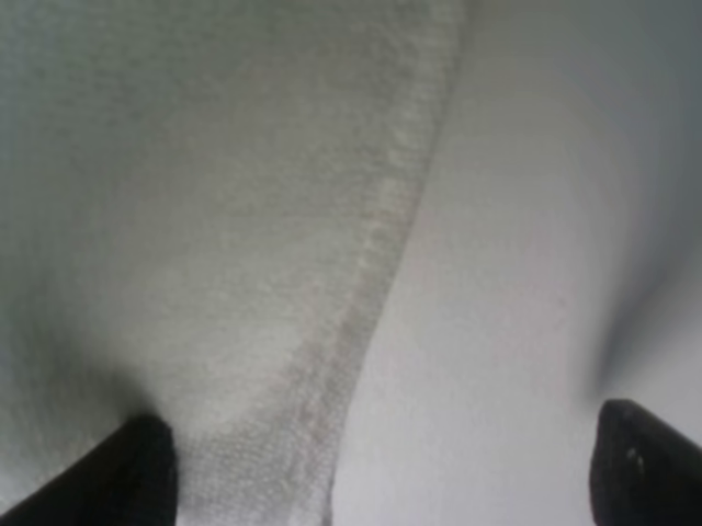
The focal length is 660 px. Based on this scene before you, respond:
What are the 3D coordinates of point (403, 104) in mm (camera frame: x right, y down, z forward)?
(6, -23, 93)

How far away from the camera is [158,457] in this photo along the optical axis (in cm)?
11.2

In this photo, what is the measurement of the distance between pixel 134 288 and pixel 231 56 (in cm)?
4.0

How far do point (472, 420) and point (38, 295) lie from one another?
79 mm

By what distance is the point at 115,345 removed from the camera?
0.108 meters

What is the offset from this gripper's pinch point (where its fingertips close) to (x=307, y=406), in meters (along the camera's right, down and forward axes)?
(-0.012, -0.005, -0.003)

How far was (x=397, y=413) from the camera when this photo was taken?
124mm

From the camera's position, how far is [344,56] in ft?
0.289

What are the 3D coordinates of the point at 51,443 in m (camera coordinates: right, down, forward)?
(-0.053, 0.031, 0.117)

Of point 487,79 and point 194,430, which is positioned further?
point 194,430

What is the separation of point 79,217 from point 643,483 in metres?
0.093

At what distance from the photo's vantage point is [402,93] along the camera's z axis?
0.301ft

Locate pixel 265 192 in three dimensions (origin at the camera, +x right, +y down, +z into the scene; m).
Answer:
(-0.013, -0.011, 0.097)

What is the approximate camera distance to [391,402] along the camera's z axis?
0.122m

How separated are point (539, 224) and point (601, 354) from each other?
3.1 centimetres

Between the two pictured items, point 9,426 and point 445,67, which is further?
point 9,426

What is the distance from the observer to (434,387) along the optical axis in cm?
12.2

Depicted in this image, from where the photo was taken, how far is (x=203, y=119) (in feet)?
0.297

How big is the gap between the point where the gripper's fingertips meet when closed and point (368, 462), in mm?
11

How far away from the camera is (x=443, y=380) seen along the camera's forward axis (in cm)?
12.1

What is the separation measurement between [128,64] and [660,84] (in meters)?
0.073

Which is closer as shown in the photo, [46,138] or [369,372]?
[46,138]

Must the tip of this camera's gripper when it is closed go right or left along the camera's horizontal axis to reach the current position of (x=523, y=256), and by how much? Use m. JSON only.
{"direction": "right", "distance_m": 0.024}

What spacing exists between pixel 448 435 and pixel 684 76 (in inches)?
2.92
